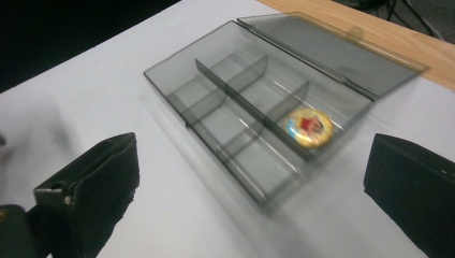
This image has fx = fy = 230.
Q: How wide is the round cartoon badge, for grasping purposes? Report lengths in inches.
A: 1.7
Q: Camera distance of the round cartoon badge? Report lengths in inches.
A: 8.7
